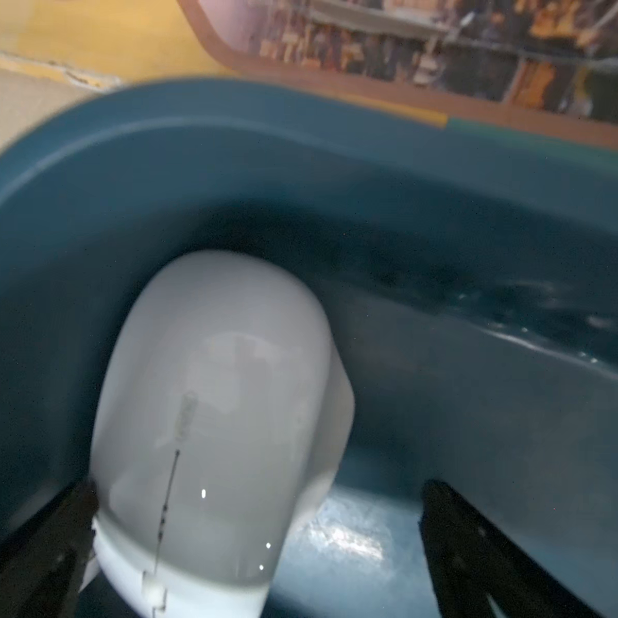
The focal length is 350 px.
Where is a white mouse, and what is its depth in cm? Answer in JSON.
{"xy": [214, 400], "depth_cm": 7.9}
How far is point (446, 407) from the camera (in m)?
0.101
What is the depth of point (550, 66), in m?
0.081
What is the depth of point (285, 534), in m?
0.083
